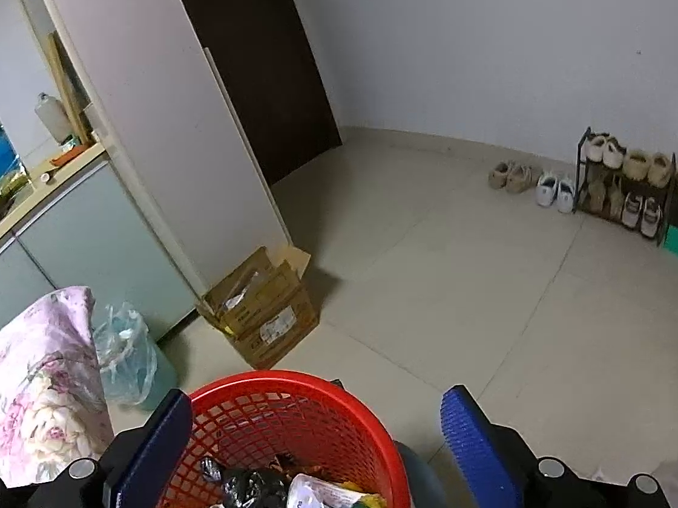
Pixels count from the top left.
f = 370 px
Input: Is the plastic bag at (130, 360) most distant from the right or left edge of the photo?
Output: right
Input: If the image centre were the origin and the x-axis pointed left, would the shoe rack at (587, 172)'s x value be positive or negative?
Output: negative
